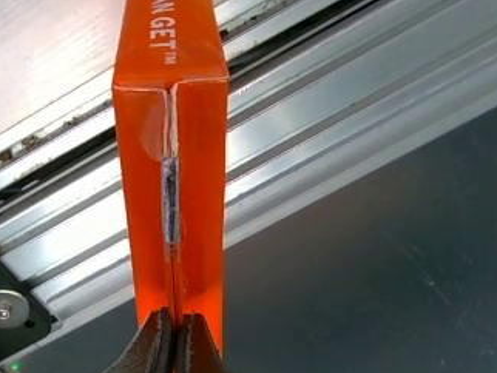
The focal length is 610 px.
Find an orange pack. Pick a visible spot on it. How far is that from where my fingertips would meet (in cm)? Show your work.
Where the fingertips would meet: at (183, 320), depth ≈ 14.9 cm
Orange pack: at (170, 70), depth ≈ 12.3 cm
Ahead = object depth − fingertip depth = 12.3 − 14.9 = -2.6 cm
Right of the fingertips ≈ -0.2 cm
Down from the fingertips ≈ -5.4 cm
Distance = √(ahead² + right² + down²) = √((-2.6)² + (-0.2)² + (-5.4)²) = 6.0 cm
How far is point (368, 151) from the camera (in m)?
0.35
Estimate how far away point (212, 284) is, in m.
0.15
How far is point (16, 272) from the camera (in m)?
0.36
